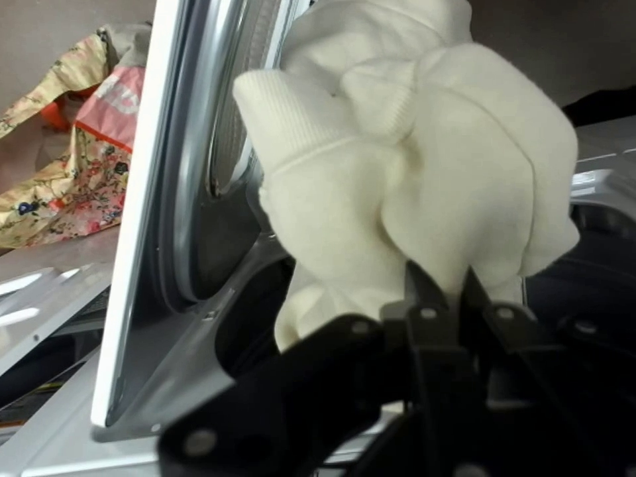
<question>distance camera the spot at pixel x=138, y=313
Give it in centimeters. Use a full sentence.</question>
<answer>Along the camera's viewing axis, the spot at pixel x=138, y=313 is 39.3 centimeters out.</answer>
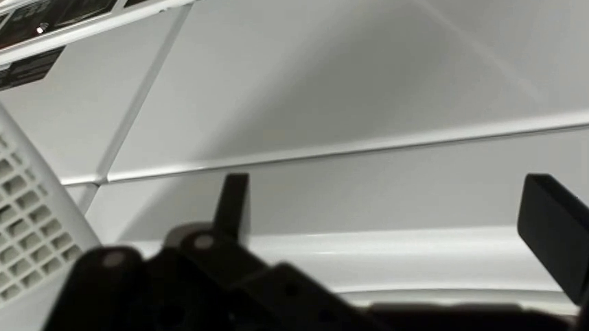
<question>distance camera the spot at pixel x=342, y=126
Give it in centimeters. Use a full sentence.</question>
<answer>Along the camera's viewing axis, the spot at pixel x=342, y=126 is 36.6 centimeters out.</answer>
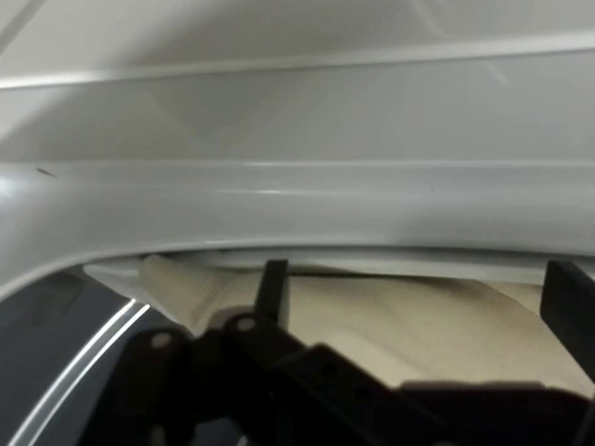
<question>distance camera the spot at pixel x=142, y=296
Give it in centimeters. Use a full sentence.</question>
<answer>Along the camera's viewing axis, the spot at pixel x=142, y=296 is 25.9 centimeters out.</answer>
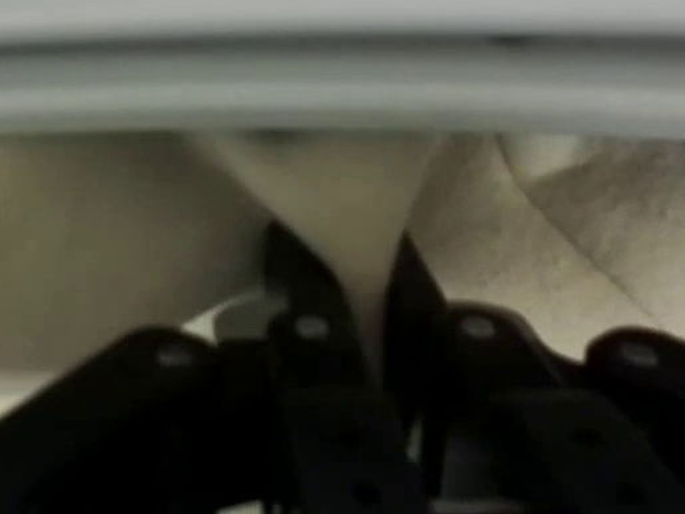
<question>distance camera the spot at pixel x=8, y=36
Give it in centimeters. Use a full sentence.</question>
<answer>Along the camera's viewing axis, the spot at pixel x=8, y=36 is 11.3 centimeters out.</answer>
